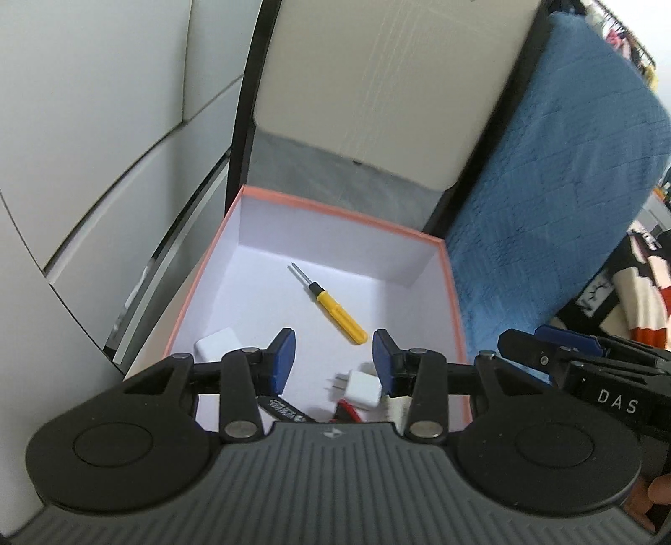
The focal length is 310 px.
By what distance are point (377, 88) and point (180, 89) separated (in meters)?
0.345

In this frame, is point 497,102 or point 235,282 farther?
point 235,282

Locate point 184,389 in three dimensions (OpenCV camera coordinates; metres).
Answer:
(-0.042, 0.033, 0.076)

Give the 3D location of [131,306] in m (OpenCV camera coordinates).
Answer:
(-0.385, 0.074, 0.508)

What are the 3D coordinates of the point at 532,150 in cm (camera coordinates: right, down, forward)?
(27.4, -16.4, 36.9)

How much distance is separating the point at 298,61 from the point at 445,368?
1.447ft

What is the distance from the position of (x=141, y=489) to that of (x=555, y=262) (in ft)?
2.092

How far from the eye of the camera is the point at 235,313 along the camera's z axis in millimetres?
437

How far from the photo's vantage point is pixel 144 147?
42.1 centimetres

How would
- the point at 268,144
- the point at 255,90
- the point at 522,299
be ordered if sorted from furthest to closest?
the point at 522,299 → the point at 268,144 → the point at 255,90

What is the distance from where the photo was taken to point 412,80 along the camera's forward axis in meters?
0.363

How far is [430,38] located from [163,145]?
0.467m

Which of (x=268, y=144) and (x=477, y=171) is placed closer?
(x=477, y=171)

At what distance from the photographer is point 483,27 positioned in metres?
0.286

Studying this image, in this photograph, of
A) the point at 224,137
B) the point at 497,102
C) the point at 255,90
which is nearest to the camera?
the point at 497,102

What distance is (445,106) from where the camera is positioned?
0.375 meters

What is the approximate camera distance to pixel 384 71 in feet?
1.200

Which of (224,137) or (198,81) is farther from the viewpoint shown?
(224,137)

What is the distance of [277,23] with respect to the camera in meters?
0.346

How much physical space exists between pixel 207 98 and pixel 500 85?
22.36 inches

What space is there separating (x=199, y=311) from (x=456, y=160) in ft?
1.308

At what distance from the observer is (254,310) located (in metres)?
0.451

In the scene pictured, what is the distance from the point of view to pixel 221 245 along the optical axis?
403 mm
